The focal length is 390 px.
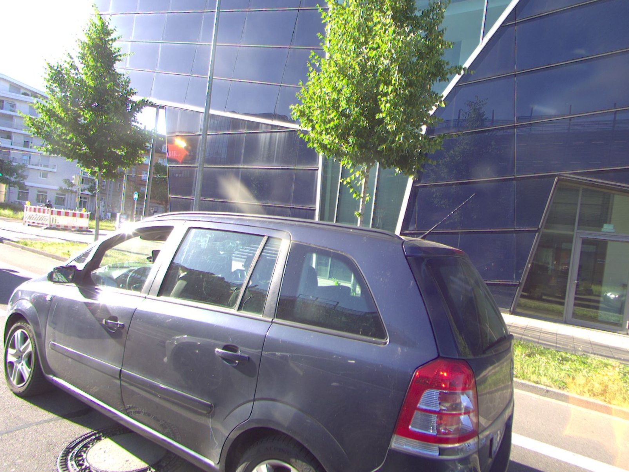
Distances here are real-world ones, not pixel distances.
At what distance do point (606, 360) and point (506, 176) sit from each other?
5.35 meters

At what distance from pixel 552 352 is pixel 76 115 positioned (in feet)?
44.8

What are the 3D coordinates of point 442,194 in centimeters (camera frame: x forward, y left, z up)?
(1120, -372, 116)

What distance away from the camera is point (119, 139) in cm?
1243

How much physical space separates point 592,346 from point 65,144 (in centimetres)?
1513

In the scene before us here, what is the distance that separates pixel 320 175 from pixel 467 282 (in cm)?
1176

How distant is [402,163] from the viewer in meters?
7.16

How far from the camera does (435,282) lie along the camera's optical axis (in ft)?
5.47

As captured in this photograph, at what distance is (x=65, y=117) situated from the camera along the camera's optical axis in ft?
37.4

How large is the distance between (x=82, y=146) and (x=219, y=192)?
539cm

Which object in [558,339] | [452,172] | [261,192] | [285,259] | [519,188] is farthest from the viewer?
[261,192]

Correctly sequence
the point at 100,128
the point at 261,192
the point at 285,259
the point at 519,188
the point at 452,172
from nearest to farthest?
the point at 285,259 → the point at 519,188 → the point at 452,172 → the point at 100,128 → the point at 261,192

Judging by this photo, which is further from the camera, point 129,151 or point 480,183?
point 129,151

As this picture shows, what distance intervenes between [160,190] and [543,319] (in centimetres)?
7472

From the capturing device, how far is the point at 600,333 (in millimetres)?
8810

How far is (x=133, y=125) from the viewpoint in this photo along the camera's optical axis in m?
12.4

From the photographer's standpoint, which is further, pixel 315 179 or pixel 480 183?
pixel 315 179

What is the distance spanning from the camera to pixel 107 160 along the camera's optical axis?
13.1m

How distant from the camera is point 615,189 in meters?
9.22

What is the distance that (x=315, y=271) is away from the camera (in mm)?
1964

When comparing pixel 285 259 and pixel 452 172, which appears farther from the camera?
pixel 452 172

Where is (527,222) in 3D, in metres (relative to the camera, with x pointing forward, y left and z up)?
(9.95, -5.57, 0.33)

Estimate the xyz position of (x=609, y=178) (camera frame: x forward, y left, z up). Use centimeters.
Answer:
(902, -701, 132)
